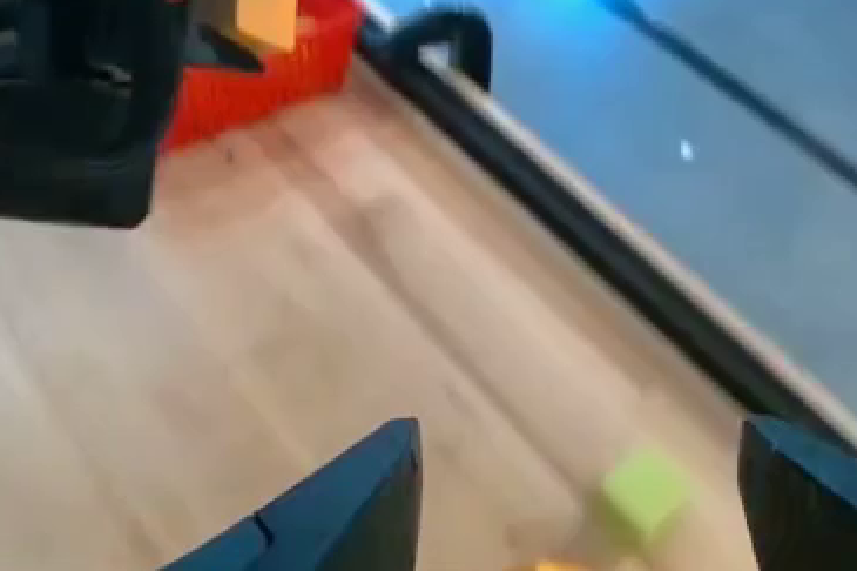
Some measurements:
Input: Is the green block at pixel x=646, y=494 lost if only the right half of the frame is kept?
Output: no
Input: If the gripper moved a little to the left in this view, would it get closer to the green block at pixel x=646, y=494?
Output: no
